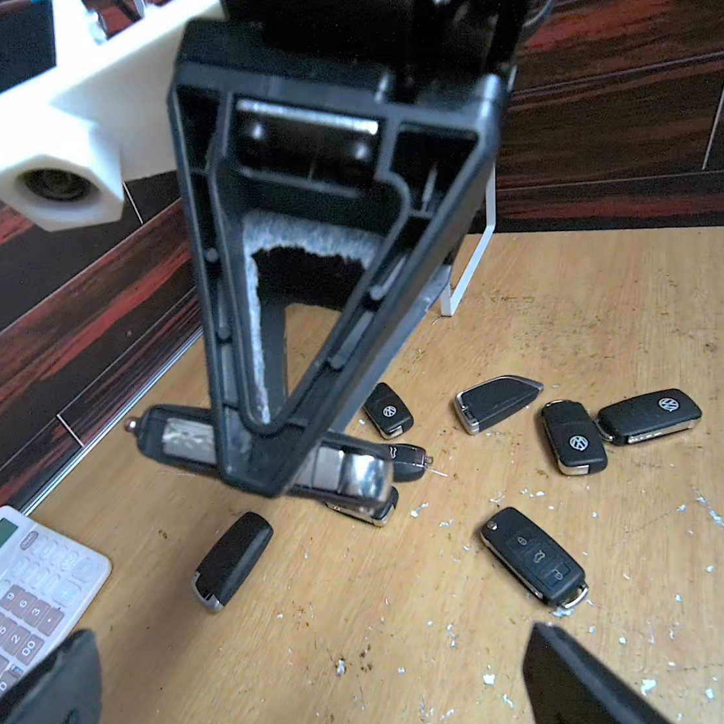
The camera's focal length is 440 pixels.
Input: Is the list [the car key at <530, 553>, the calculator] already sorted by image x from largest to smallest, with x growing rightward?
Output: yes
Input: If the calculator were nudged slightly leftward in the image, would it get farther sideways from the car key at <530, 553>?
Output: yes
